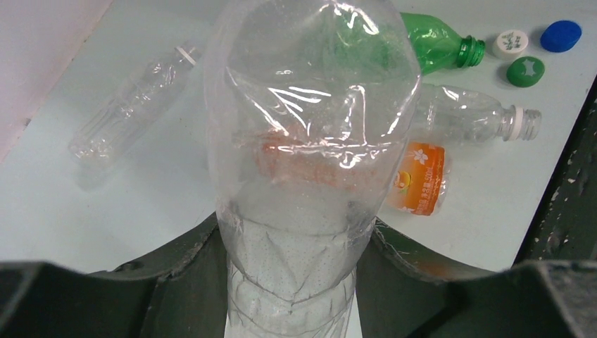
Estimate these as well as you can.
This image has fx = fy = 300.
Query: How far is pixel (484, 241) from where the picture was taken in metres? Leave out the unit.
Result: 0.279
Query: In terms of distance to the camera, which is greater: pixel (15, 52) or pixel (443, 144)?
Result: pixel (15, 52)
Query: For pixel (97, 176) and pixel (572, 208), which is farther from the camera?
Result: pixel (97, 176)
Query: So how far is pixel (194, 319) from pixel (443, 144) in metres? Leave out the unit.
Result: 0.280
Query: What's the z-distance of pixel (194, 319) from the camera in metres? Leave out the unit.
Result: 0.075
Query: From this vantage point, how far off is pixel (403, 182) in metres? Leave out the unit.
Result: 0.255
